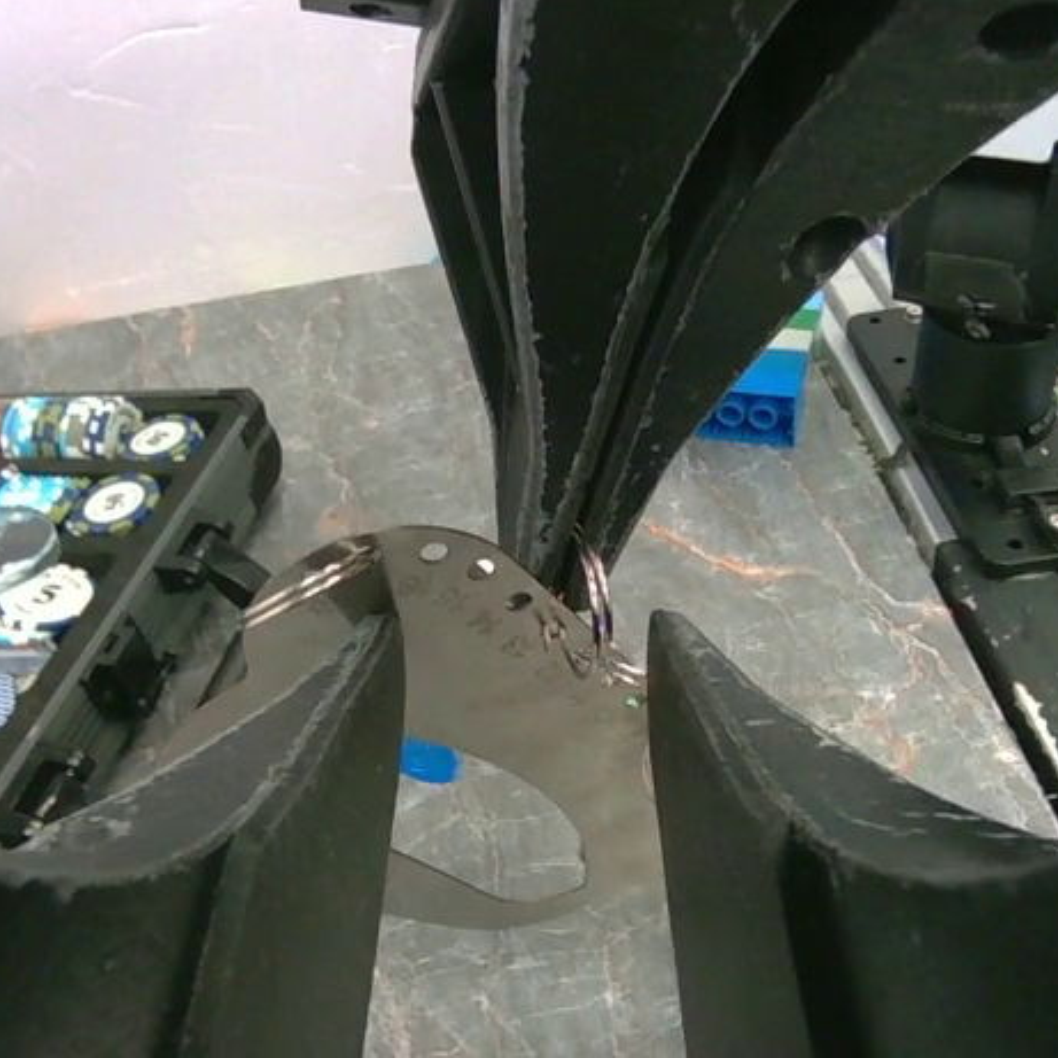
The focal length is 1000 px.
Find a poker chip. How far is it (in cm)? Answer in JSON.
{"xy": [111, 508], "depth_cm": 43.7}
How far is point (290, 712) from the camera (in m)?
0.106
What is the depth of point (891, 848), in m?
0.068
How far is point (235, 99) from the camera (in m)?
0.650
